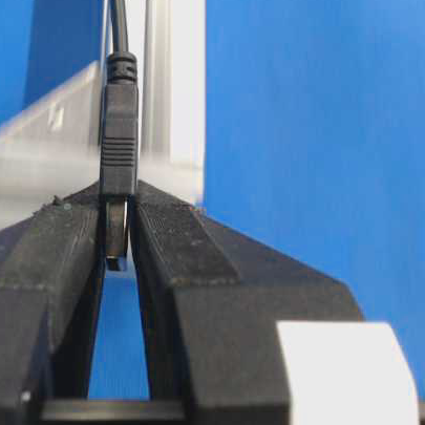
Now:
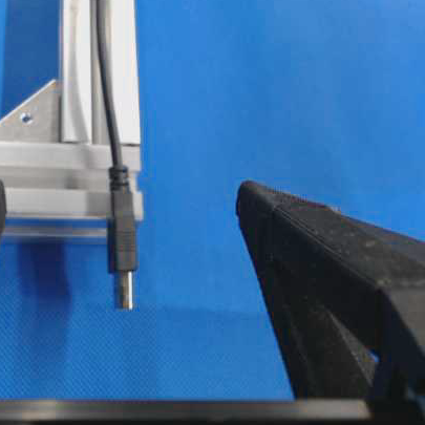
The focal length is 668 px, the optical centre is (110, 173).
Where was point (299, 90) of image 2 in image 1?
[399, 94]
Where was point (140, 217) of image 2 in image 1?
hidden
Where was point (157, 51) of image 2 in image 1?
[225, 34]
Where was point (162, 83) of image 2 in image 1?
[228, 75]
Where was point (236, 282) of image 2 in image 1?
hidden
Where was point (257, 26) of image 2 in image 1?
[350, 8]
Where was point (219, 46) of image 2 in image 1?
[303, 31]
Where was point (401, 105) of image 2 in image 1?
out of view
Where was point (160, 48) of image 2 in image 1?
[228, 30]
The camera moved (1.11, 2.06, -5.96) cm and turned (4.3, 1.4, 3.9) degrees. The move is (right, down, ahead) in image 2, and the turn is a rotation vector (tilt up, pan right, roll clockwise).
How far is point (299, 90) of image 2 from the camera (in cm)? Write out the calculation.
In image 1: (399, 94)
Lens distortion: small
Corrected for the turn = (399, 94) rotated by (-4.3, -1.4, -3.9) degrees = (374, 126)
Shift in x = 374 - 299 = 75 px
Pixels from centre = 374 - 110 = 264 px
Depth = (focal length * move right - pixels from centre * move ahead) / shift = (668 * 1.11 - 264 * (-5.96)) / 75 = (741.48 - (-1573.44)) / 75 = 2314.92 / 75 = 30.9 cm
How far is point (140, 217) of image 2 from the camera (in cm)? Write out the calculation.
In image 1: hidden, so can't triangulate
Depth ~ 23.3 cm
